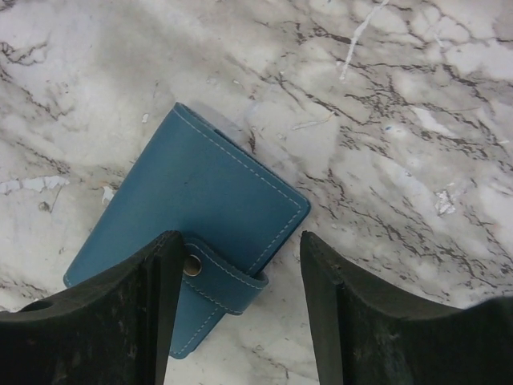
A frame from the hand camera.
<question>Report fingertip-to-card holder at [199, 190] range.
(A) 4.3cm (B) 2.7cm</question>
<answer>(B) 2.7cm</answer>
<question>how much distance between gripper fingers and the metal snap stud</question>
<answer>2.4cm.</answer>
